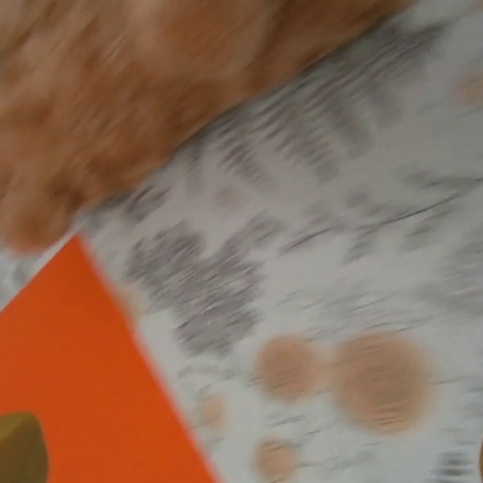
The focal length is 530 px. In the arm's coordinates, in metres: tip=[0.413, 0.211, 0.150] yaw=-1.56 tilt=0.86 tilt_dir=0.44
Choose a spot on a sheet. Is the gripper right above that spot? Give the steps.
Sheet: at (59, 408)
Where the gripper would land: (414, 421)
Gap right in the image: about -0.185 m
Gap up in the image: about 0.007 m
Image right, in the arm's axes = (cos(yaw), sin(yaw)) = (cos(-1.56), sin(-1.56)) = (0.011, -1.000)
Image up, in the arm's axes = (-sin(yaw), cos(yaw)) = (1.000, 0.011)
Move = gap right * image right + gap up * image up = -0.185 * (0.011, -1.000) + 0.007 * (1.000, 0.011) = (0.005, 0.185) m
Goal = tip + move = (0.413, 0.211) + (0.005, 0.185) = (0.418, 0.396) m
Distance to move = sqrt(0.005^2 + 0.185^2) = 0.185 m
Lined up (within 0.02 m)? 0.185 >= 0.02, so no
